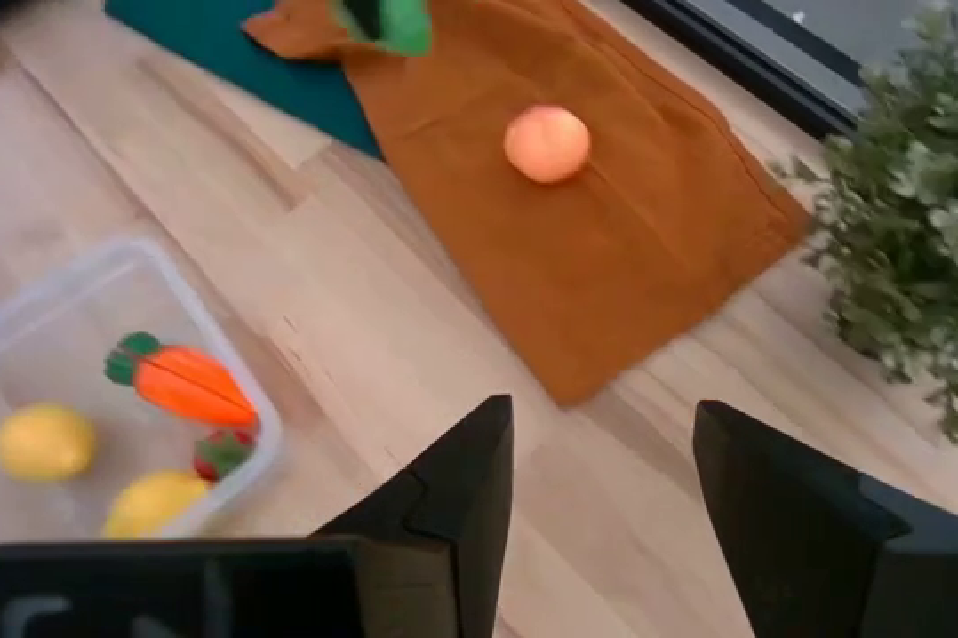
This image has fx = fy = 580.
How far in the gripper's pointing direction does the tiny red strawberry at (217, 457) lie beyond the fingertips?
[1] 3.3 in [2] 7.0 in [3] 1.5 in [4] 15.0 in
[2] 7.0 in

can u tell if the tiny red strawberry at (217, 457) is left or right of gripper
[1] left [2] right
[1] left

